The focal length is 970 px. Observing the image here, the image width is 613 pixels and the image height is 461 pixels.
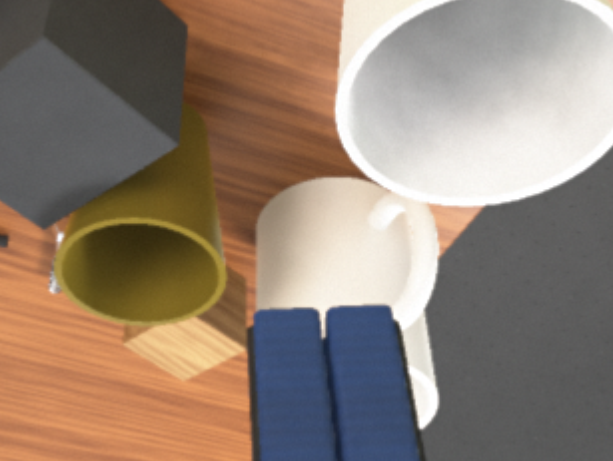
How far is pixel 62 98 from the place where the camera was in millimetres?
326

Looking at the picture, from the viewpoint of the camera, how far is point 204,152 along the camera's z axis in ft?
1.360

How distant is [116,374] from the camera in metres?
0.589

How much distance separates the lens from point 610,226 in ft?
6.287

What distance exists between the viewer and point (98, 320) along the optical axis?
21.53 inches

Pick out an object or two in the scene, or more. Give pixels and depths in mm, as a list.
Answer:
- cup (480, 56): 345 mm
- box (56, 82): 321 mm
- block (198, 334): 483 mm
- mug (352, 260): 433 mm

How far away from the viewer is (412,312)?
0.402 m

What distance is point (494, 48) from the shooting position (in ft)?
1.129

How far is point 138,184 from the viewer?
0.374m
